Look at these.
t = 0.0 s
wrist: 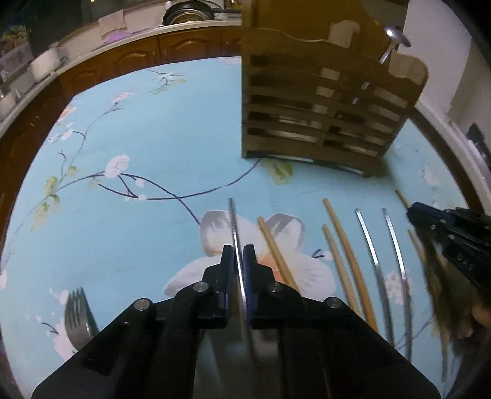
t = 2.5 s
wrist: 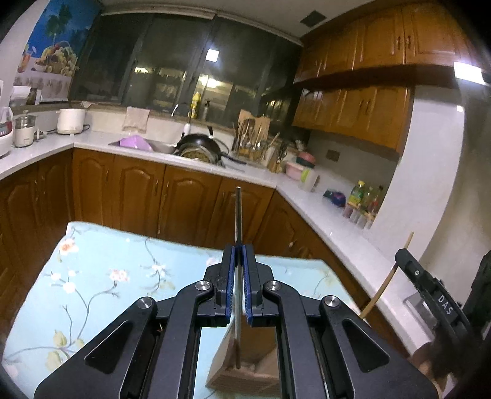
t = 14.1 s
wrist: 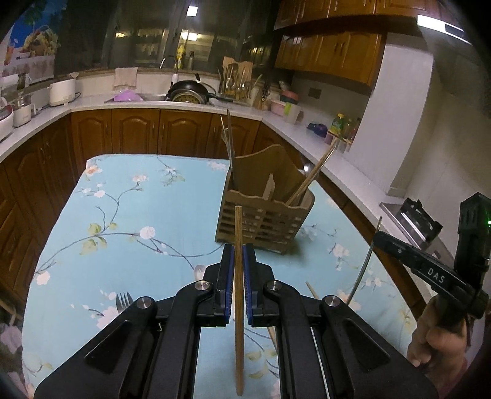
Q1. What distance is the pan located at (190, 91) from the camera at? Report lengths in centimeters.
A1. 112.7cm

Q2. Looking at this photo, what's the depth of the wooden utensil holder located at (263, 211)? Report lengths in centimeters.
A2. 30.3cm

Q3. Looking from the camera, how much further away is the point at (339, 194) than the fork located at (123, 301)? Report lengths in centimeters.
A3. 44.1cm

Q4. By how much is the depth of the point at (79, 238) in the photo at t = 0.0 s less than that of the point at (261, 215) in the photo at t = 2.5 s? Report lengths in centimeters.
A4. 119.8cm

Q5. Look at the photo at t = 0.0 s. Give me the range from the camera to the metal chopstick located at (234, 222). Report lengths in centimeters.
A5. 14.0cm

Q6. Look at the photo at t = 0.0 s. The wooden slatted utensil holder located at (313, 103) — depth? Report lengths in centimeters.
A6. 12.4cm

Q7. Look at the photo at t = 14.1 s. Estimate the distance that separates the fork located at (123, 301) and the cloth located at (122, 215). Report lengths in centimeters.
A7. 18.8cm

